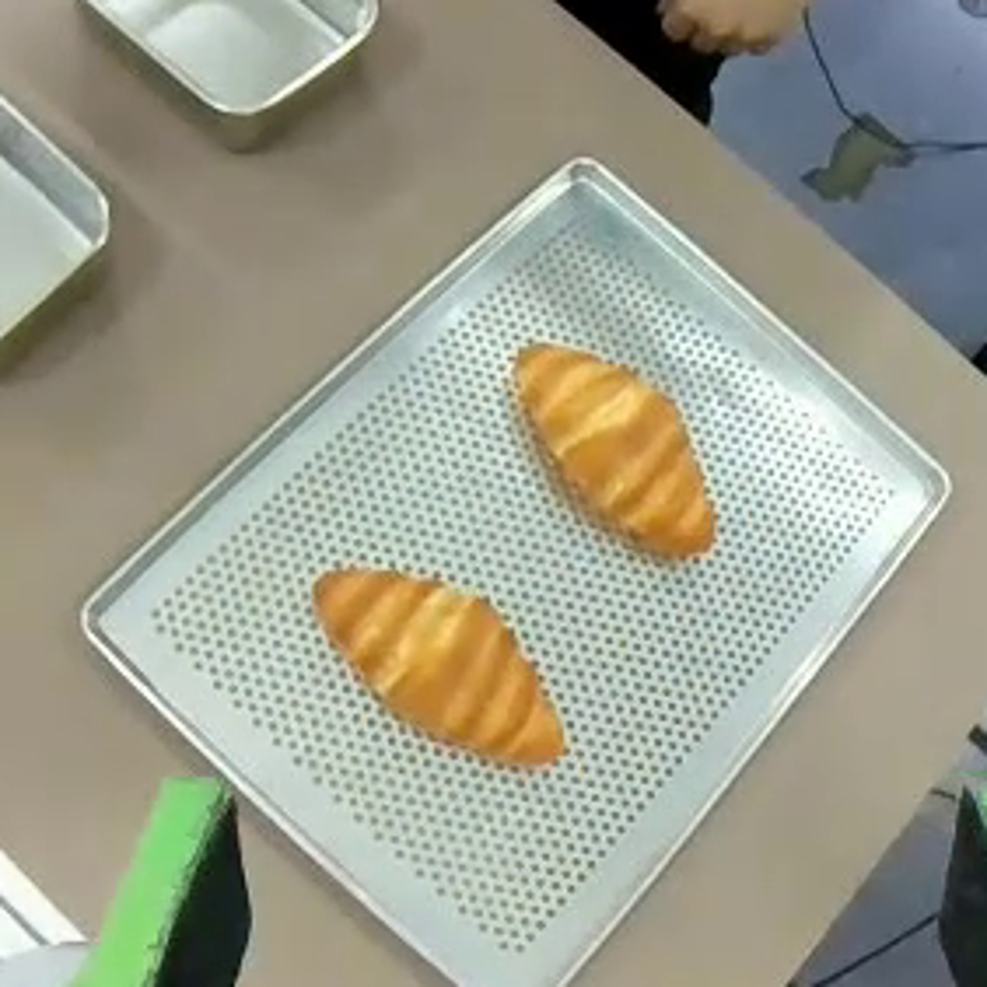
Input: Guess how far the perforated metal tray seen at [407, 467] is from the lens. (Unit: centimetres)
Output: The perforated metal tray seen at [407, 467] is at a depth of 68 centimetres.
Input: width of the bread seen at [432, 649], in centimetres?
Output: The real width of the bread seen at [432, 649] is roughly 7 centimetres.
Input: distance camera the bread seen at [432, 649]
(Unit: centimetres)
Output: The bread seen at [432, 649] lies at roughly 60 centimetres from the camera.
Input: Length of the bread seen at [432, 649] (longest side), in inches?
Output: Judging from the image, the bread seen at [432, 649] is about 5 inches long.
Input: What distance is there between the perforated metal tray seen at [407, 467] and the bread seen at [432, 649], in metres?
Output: As the crow flies, the perforated metal tray seen at [407, 467] to the bread seen at [432, 649] is 0.12 metres.
